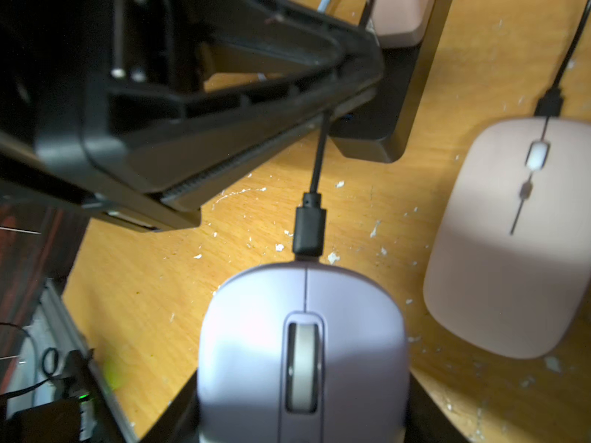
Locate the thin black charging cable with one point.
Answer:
[318, 161]

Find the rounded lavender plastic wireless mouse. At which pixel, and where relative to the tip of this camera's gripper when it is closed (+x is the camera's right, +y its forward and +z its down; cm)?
[301,326], offset (0.2, -3.1, -2.5)

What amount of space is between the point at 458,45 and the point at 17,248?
2.231ft

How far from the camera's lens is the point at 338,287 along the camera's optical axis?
67mm

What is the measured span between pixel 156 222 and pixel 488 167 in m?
0.156

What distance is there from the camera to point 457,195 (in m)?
0.134

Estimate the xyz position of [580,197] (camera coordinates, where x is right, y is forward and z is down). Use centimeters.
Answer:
(12.1, 10.7, -0.9)

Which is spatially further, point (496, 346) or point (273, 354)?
point (496, 346)

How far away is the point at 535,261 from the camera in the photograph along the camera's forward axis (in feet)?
0.370

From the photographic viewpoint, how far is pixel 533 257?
0.113 meters

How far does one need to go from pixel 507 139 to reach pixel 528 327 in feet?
0.279

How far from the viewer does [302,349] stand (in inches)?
2.50

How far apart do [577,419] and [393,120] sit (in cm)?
15.3

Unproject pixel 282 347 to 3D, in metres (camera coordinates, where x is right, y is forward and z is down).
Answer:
(-0.003, 0.064, 0.030)

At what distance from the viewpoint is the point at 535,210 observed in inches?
4.50

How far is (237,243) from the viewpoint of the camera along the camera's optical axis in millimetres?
235

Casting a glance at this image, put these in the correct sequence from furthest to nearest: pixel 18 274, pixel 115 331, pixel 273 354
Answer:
1. pixel 18 274
2. pixel 115 331
3. pixel 273 354

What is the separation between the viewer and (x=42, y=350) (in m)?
0.425

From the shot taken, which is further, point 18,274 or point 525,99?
point 18,274

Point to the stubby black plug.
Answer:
[310, 230]

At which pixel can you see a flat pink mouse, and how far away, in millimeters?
(524, 237), 116 millimeters
